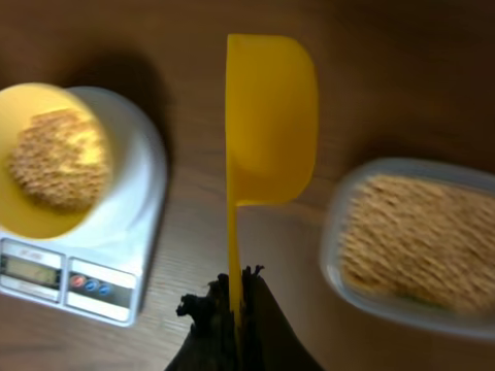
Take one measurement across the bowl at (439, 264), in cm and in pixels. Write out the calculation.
Actual size ≈ 12.4 cm
Opposite edges: (427, 329), (459, 167)
Size in the image = √((459 − 427)² + (329 − 167)²) = 165 px
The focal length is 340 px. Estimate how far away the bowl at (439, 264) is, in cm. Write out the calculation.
Distance from the camera = focal length × actual size / size in the image = 340 × 12.4 / 165 = 25.6 cm
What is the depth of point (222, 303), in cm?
7.6
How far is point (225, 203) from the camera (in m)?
0.326
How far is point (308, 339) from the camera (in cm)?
33.3
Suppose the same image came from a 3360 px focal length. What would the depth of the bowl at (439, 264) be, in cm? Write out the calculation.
Distance from the camera = focal length × actual size / size in the image = 3360 × 12.4 / 165 = 252.5 cm
